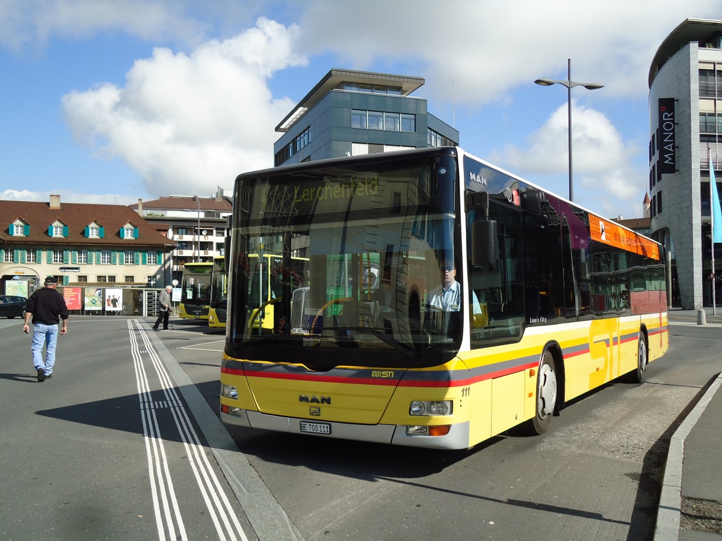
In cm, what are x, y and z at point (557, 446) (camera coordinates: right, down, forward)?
(211, 189, 720)

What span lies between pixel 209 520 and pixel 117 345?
17.5 m

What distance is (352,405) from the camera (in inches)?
234

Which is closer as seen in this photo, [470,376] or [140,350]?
[470,376]

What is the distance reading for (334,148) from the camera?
180 ft

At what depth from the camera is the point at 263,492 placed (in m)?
5.41

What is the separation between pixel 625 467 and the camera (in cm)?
639

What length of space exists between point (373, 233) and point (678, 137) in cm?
5994

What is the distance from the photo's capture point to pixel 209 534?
4473 mm

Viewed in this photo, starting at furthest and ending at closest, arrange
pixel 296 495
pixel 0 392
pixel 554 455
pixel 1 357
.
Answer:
pixel 1 357 → pixel 0 392 → pixel 554 455 → pixel 296 495

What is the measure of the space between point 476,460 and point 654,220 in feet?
219

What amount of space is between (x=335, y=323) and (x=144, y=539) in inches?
98.0

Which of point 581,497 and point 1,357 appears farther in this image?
point 1,357

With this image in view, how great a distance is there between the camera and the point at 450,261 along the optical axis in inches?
228

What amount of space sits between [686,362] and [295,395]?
44.8 ft

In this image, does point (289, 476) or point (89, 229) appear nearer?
point (289, 476)

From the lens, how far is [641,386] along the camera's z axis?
12148 millimetres

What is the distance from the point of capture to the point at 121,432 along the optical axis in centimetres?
781

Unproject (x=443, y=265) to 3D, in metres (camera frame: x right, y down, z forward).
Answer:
(0.72, -0.04, 5.80)

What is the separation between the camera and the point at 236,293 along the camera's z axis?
22.5 ft

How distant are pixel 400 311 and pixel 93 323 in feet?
122

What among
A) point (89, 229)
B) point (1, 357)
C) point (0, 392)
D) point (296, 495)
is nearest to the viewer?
point (296, 495)

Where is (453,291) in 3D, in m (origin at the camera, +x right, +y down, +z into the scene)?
(0.80, 0.18, 5.79)
